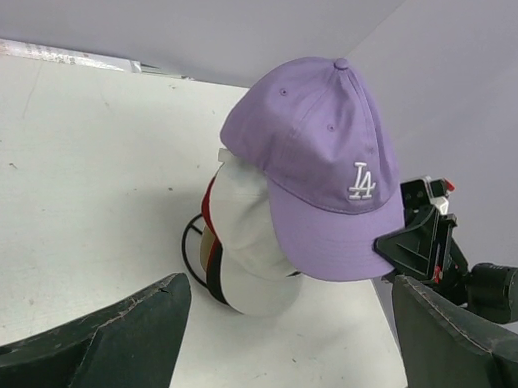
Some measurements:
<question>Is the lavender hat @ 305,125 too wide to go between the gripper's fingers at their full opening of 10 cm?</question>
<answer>Yes.</answer>
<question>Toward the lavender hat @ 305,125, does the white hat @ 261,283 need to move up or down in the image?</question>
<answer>up</answer>
